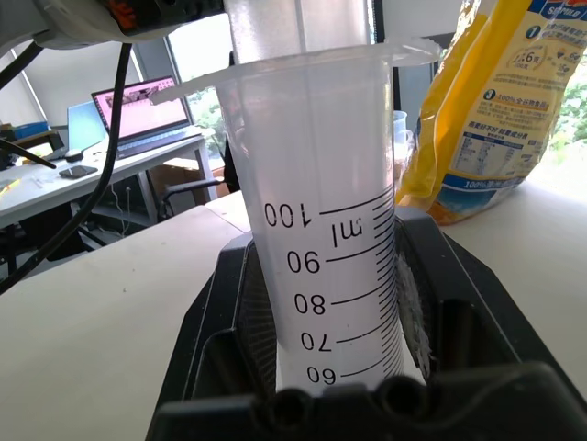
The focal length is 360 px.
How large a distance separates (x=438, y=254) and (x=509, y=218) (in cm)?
40.2

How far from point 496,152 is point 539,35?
0.324 feet

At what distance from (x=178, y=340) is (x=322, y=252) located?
0.031 m

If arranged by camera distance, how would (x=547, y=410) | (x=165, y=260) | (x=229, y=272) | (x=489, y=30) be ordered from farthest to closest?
1. (x=165, y=260)
2. (x=489, y=30)
3. (x=229, y=272)
4. (x=547, y=410)

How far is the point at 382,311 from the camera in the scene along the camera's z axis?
0.261ft

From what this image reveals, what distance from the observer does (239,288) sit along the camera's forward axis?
6.7 centimetres

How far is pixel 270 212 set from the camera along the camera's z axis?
0.070m

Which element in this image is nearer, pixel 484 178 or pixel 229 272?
pixel 229 272

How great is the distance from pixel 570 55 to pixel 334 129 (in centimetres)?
33.6

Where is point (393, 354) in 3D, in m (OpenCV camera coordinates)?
(0.025, 0.032, 0.086)

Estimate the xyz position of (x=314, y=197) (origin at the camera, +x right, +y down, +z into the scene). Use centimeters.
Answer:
(0.4, -0.4, 6.6)

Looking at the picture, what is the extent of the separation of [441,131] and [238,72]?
0.322 meters

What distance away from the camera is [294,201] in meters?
0.067

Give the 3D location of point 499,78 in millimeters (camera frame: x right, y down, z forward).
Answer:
(177, -119, 304)

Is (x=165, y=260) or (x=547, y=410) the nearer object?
(x=547, y=410)

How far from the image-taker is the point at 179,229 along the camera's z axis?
484mm

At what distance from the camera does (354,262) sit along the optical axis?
2.84 inches

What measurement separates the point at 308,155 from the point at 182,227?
0.447 m

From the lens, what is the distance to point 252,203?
0.072 m

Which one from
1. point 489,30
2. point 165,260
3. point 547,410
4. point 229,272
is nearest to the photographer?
point 547,410

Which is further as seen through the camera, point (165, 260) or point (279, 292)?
point (165, 260)

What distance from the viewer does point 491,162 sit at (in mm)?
342

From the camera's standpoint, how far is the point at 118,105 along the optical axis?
0.186 m
